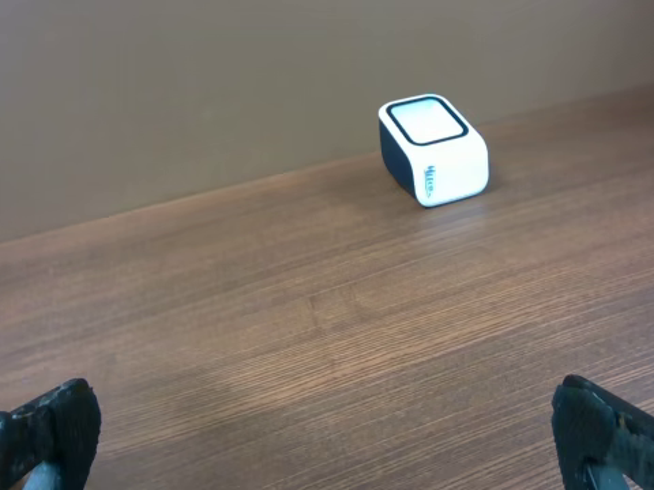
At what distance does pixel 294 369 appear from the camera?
0.312m

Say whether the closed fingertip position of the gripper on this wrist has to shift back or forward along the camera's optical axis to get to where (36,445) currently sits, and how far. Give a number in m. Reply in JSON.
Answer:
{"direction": "back", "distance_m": 0.022}

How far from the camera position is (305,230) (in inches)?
18.67

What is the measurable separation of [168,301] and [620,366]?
0.354 metres

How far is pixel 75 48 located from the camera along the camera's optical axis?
48.2 centimetres

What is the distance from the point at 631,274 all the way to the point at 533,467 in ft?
0.654

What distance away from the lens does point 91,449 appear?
0.092 metres

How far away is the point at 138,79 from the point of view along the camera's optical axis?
1.685 feet

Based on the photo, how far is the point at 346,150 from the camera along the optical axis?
0.627m

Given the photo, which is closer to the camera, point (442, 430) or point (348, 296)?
point (442, 430)

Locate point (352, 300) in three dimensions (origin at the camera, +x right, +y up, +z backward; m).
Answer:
(0.021, -0.046, -0.367)

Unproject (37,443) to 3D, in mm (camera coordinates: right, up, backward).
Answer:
(-49, -33, -74)

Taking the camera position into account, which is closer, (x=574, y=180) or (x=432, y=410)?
(x=432, y=410)

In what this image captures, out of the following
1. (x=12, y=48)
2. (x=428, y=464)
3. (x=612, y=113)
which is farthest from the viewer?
(x=612, y=113)

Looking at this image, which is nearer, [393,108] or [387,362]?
[387,362]

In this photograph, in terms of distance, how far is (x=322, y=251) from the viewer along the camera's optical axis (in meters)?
0.436

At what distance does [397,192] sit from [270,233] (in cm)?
15.5

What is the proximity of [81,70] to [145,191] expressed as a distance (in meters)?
0.156

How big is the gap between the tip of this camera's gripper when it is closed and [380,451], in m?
0.180

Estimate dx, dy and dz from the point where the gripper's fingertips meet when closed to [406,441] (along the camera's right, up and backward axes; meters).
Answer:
(0.046, -0.080, -0.159)

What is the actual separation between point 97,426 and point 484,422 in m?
0.226

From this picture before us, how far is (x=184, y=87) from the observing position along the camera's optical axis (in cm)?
53.1

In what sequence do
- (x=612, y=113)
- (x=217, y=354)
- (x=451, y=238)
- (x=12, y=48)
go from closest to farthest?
(x=217, y=354)
(x=451, y=238)
(x=12, y=48)
(x=612, y=113)

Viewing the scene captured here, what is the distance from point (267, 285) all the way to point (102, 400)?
157 millimetres

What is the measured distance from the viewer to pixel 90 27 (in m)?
0.477

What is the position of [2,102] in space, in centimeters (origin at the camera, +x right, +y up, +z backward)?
(-36.0, 15.8, -48.8)

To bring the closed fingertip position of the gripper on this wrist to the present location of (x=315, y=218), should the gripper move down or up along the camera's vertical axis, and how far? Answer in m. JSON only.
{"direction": "up", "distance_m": 0.064}
